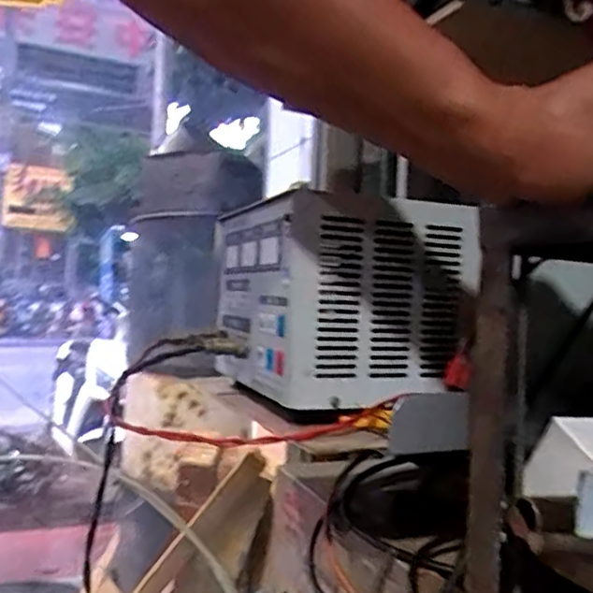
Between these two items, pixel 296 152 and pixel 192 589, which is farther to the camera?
pixel 296 152

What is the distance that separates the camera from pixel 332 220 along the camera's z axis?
1.346ft

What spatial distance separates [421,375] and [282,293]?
11.0cm

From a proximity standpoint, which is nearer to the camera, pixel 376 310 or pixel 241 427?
pixel 376 310

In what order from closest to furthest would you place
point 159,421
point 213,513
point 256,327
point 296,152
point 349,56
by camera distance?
point 349,56
point 256,327
point 213,513
point 296,152
point 159,421

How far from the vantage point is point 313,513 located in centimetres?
56.2

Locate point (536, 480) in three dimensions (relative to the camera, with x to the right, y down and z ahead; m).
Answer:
(0.138, 0.105, 0.363)

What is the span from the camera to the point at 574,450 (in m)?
0.33

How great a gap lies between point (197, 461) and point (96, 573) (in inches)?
25.80

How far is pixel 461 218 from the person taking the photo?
0.43 m

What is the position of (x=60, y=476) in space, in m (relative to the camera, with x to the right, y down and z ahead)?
(-0.673, 0.513, 1.803)

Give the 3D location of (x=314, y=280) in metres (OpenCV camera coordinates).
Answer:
(0.012, -0.010, 0.405)

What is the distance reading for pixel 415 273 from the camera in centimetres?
43.2

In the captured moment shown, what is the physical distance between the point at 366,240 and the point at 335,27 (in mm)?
142

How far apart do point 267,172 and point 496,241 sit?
0.98m

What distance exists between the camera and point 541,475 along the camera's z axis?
0.36 m

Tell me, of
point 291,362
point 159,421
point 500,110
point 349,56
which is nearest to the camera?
point 500,110

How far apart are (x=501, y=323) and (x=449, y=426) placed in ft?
0.25

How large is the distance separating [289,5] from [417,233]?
174 millimetres

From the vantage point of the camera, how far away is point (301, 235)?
405 millimetres

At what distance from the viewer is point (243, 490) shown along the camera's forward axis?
0.87 meters

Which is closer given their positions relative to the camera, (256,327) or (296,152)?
(256,327)

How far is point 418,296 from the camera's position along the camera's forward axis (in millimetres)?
434
